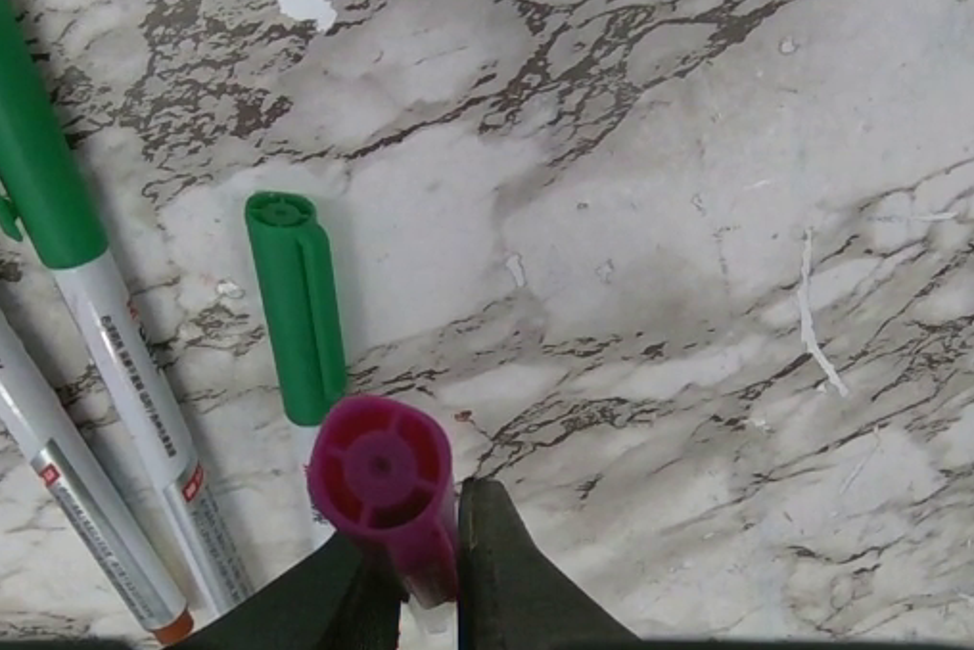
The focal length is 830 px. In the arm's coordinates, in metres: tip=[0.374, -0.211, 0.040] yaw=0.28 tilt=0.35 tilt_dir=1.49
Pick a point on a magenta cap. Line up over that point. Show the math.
Magenta cap: at (380, 495)
Spot straight below the gripper: (422, 418)
Error right in the image ≈ -0.010 m
Error up in the image ≈ 0.041 m (measured in the arm's xy plane; from this camera angle, the point appears below the landing spot)
Image right, in the arm's axes = (cos(yaw), sin(yaw)) = (cos(0.28), sin(0.28)) = (0.961, 0.276)
Image up, in the arm's axes = (-sin(yaw), cos(yaw)) = (-0.276, 0.961)
Move = error right * image right + error up * image up = -0.010 * (0.961, 0.276) + 0.041 * (-0.276, 0.961) = (-0.021, 0.037) m
New position = tip + move = (0.374, -0.211) + (-0.021, 0.037) = (0.353, -0.174) m
Length of the move = sqrt((-0.021)^2 + 0.037^2) = 0.043 m
Lined up before the move (within 0.02 m)? 0.043 >= 0.02, so no
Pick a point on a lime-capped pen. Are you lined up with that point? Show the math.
Lime-capped pen: at (290, 242)
Spot straight below the gripper: (422, 418)
Error right in the image ≈ -0.022 m
Error up in the image ≈ 0.044 m
Image right, in the arm's axes = (cos(yaw), sin(yaw)) = (cos(0.28), sin(0.28)) = (0.961, 0.276)
Image up, in the arm's axes = (-sin(yaw), cos(yaw)) = (-0.276, 0.961)
Move = error right * image right + error up * image up = -0.022 * (0.961, 0.276) + 0.044 * (-0.276, 0.961) = (-0.033, 0.036) m
New position = tip + move = (0.374, -0.211) + (-0.033, 0.036) = (0.341, -0.175) m
Length of the move = sqrt((-0.033)^2 + 0.036^2) = 0.049 m
Lined up (within 0.02 m)? 0.049 >= 0.02, so no
